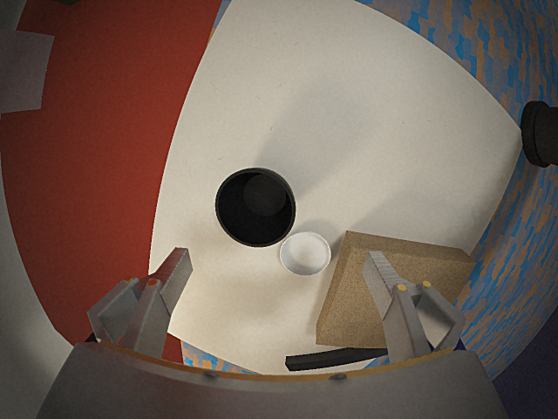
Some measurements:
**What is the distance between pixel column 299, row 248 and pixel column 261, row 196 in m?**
0.067

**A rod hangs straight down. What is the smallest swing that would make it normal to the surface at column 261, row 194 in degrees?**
0

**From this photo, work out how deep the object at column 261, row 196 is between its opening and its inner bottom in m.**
0.044

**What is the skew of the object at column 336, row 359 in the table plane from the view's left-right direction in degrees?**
19

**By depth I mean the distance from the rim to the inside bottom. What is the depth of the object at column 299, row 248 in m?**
0.007

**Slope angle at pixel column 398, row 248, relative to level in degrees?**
90

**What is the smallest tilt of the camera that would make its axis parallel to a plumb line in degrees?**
20

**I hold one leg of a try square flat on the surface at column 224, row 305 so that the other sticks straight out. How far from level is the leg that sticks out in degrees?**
90

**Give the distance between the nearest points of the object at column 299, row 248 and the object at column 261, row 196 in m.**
0.021

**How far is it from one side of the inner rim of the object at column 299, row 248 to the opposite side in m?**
0.051

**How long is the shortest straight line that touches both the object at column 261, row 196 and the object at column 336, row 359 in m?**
0.225

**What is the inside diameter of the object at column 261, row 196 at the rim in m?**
0.061

